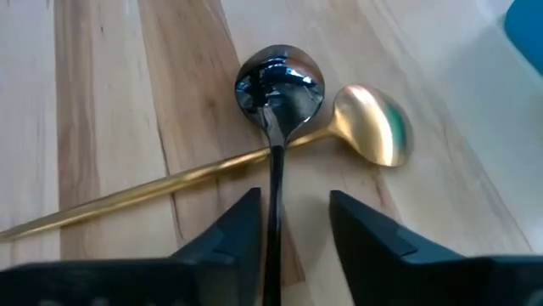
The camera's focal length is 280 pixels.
After a left-right flip of the image, is the dark spoon at (x=278, y=81) to the right or left of the gold spoon at (x=372, y=126)? right
To approach the gold spoon at (x=372, y=126) from the side away from the dark spoon at (x=278, y=81), do I come in from the right or left, in the camera view? right
